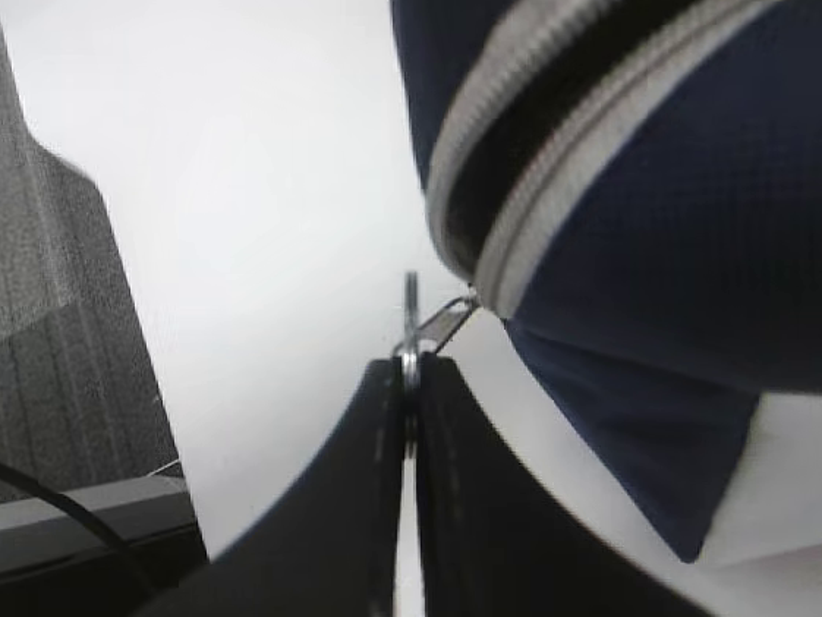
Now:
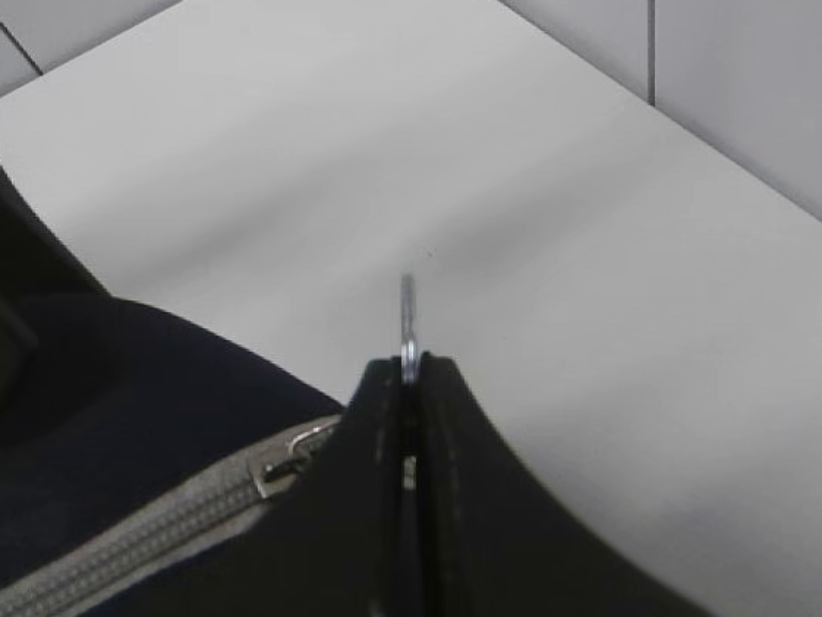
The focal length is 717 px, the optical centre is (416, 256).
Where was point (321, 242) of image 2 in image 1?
out of view
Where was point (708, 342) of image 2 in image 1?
out of view
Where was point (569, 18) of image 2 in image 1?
out of view
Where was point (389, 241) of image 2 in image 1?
out of view
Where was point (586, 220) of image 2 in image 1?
out of view
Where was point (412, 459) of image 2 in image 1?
on the gripper
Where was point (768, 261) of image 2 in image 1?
out of view
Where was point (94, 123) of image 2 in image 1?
out of view
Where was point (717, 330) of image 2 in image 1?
out of view
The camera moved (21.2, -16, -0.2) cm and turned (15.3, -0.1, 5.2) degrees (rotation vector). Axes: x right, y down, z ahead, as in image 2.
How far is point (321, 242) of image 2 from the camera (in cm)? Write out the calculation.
Same point in image 1: out of view, so can't triangulate
Depth ≈ 46.6 cm
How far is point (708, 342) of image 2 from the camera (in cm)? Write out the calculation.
Same point in image 1: out of view, so can't triangulate
Depth ≈ 35.7 cm
